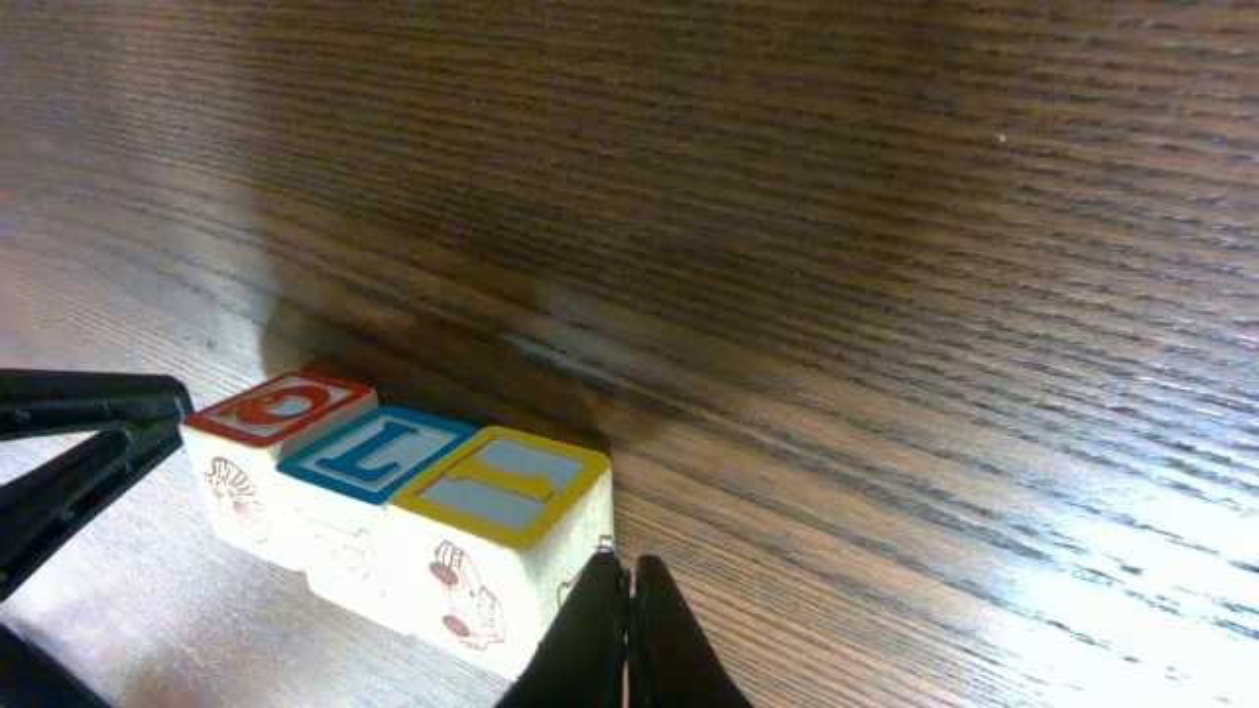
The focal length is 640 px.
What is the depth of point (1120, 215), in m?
0.073
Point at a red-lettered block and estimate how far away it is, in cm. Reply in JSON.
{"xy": [260, 425], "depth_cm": 13.2}
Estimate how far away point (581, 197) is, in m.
0.105
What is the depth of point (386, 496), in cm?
11.3
